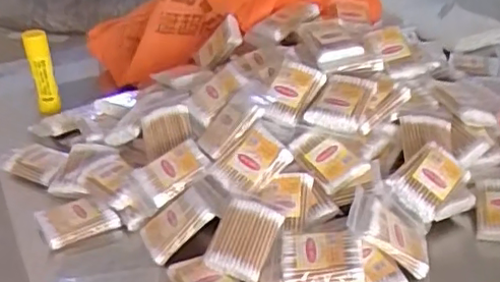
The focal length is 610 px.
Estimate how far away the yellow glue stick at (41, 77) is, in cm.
82.2
